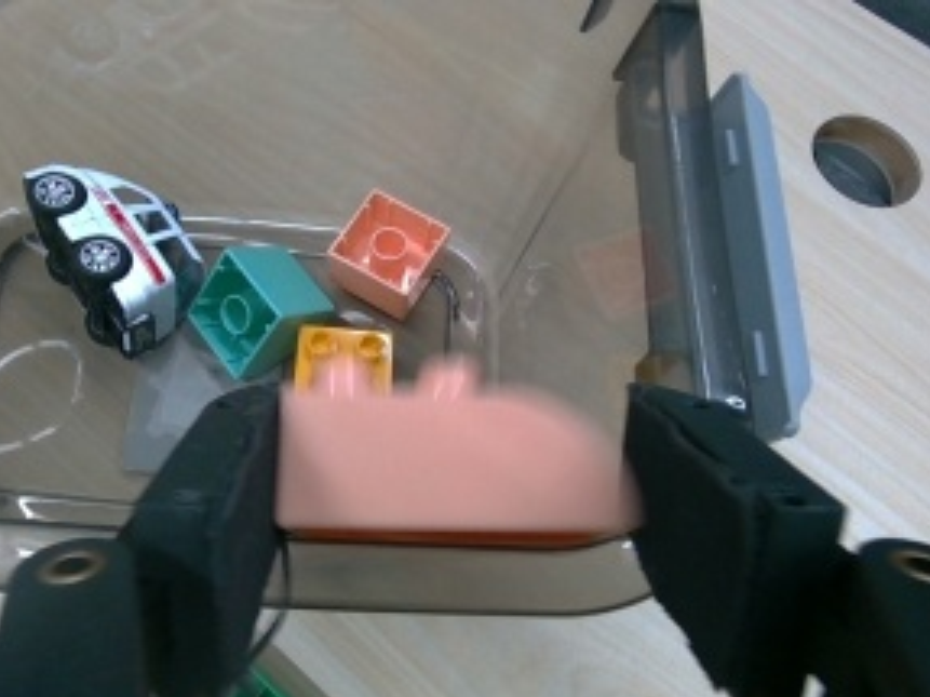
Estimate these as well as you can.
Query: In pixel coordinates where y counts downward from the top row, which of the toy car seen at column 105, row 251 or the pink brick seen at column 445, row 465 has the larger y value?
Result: The pink brick.
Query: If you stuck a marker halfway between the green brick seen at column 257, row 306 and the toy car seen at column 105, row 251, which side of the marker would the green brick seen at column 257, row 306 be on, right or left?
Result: Right.
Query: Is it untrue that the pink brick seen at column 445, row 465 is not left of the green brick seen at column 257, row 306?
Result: No.
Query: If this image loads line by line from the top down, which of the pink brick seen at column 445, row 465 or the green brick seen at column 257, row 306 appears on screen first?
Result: The green brick.
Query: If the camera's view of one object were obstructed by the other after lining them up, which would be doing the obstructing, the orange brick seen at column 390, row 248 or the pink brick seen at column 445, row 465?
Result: The pink brick.
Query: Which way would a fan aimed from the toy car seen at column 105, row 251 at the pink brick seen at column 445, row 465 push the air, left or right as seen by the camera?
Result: Right.
